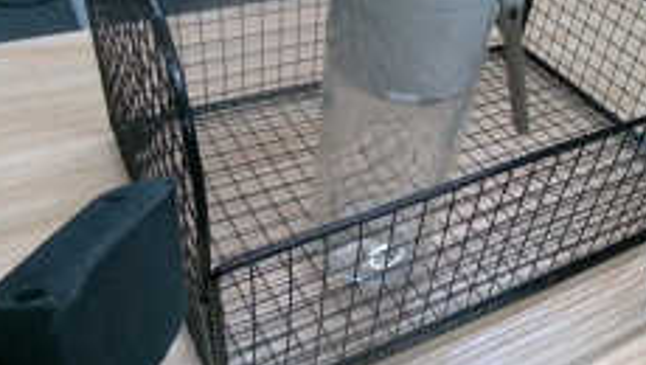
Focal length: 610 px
### Please compare pixel column 543, row 360 and pixel column 307, row 46 and say which is nearer to the camera.
pixel column 543, row 360

### Is pixel column 397, row 318 located more distant from the camera compared to pixel column 591, row 71?
no

### Less than 0.1 metres between the lens and pixel column 285, row 296?
no

### From the camera, how far is pixel column 462, row 349? Report lengths in m. Leave out the unit.
0.284

### Please compute the straight-line distance between pixel column 591, row 71 and pixel column 268, row 279. Report lengths in m. Leave out the unit.
0.332

### Please report the distance between the lens and pixel column 268, row 279. Report lengths in m. Leave out the unit.
0.304

### Measure how far pixel column 543, row 360 and pixel column 307, row 46 are from each other. Report lengths in m. Leave out the unit.
0.297

